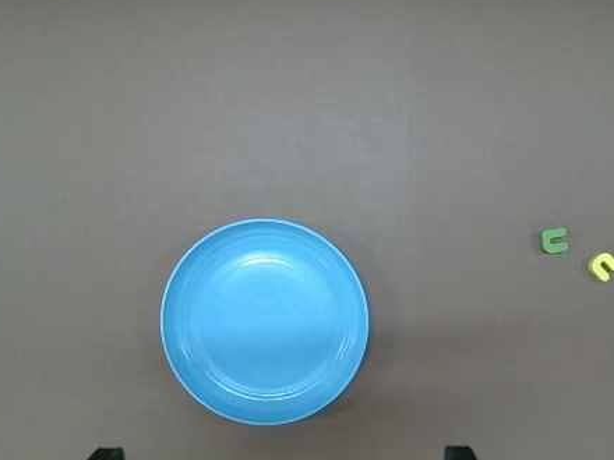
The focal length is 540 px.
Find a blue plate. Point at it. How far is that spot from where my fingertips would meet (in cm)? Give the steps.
Where the fingertips would meet: at (285, 458), depth ~ 16.4 cm
Blue plate: at (264, 311), depth ~ 52.9 cm
Forward = object depth - fingertip depth = 52.9 - 16.4 = 36.5 cm
Right of the fingertips ~ -4.4 cm
Down from the fingertips ~ -0.6 cm
Straight-line distance = sqrt(forward**2 + right**2 + down**2) = sqrt(36.5**2 + (-4.4)**2 + (-0.6)**2) = 36.8 cm
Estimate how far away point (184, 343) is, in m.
0.525
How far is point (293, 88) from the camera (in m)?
0.527
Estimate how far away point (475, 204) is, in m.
0.529
